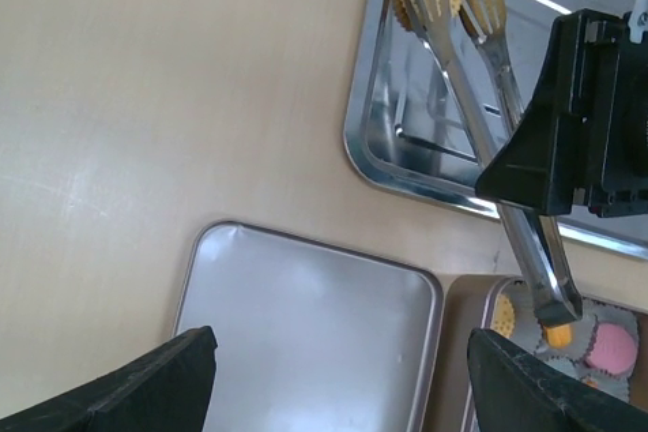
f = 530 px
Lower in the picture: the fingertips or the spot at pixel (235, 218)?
the fingertips
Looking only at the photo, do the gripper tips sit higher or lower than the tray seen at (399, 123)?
lower
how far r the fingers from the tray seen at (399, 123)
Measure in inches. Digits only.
10.9
